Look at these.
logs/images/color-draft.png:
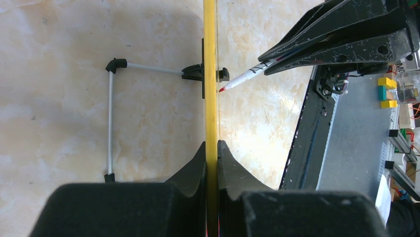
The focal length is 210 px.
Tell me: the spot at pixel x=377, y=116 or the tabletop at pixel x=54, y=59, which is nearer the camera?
tabletop at pixel x=54, y=59
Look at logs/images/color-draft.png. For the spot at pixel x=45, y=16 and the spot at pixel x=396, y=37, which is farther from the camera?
spot at pixel x=45, y=16
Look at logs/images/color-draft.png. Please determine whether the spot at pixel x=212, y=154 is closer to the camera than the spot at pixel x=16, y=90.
Yes.
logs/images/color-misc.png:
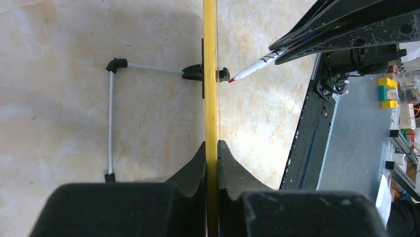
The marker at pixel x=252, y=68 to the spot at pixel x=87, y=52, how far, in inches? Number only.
7.4
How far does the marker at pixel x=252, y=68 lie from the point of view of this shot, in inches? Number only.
9.2
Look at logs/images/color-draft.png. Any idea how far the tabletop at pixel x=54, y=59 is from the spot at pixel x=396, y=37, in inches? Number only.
12.0
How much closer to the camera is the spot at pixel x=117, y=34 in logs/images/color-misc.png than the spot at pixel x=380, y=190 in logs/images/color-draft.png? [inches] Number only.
16.3
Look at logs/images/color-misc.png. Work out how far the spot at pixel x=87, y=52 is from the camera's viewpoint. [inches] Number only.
9.5
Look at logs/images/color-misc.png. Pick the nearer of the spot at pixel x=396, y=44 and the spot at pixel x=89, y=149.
spot at pixel x=89, y=149
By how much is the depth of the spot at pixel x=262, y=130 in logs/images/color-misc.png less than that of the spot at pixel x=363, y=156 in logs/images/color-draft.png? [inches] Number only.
9.7
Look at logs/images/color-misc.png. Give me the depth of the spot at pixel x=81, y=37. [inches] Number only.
9.3
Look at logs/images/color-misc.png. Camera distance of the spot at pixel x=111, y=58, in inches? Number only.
10.0
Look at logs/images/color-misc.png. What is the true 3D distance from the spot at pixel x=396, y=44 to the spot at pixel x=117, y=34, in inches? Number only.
19.8
